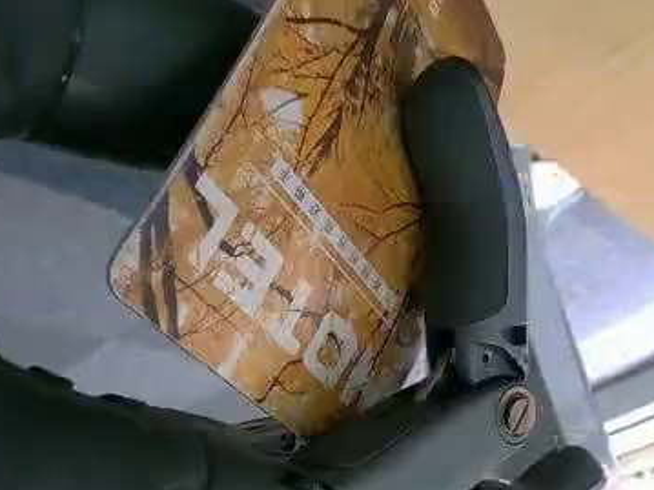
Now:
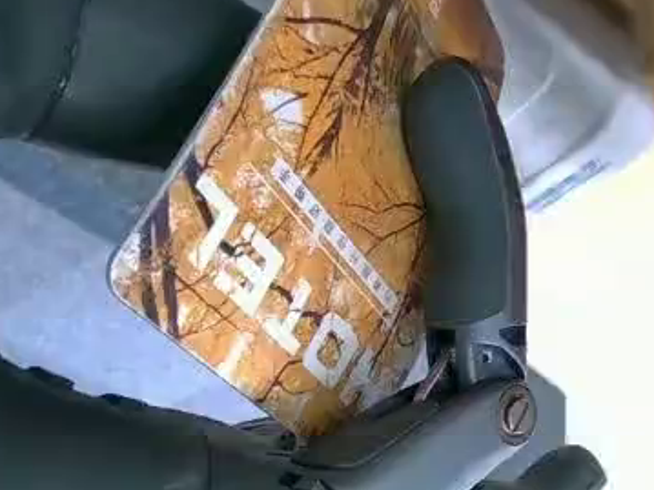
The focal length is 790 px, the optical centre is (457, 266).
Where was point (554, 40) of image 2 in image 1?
out of view
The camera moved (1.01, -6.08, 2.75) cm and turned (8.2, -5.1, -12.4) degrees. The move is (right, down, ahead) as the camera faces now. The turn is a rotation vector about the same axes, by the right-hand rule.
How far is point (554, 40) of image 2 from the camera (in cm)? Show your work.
Same point in image 1: out of view, so can't triangulate
Estimated depth ≈ 15.6 cm
